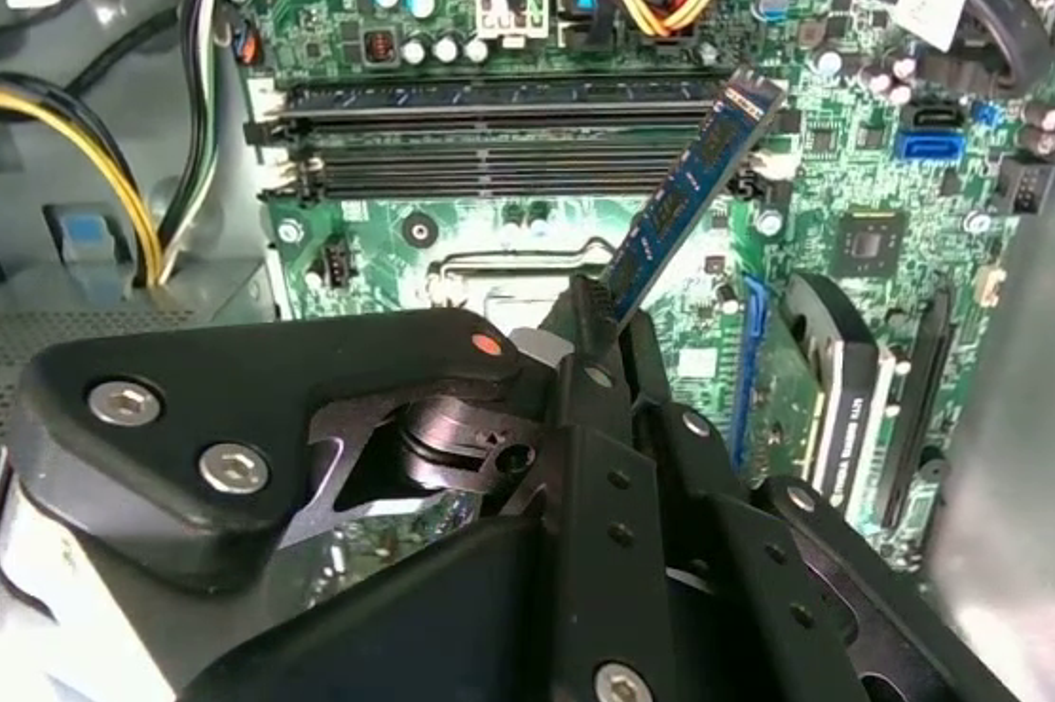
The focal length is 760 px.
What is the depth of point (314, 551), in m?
0.31
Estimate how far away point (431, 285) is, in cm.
25.5
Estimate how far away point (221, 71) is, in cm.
22.7
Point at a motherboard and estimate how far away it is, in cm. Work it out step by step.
Pixel: (463, 154)
Endpoints: (233, 8), (988, 321)
Span in pixels = √((988 - 233)² + (321 - 8)²) = 817 px
Real span ≈ 26.1 cm
Depth = focal length · real span / span in pixels = 760 · 26.1 / 817 = 24.3 cm
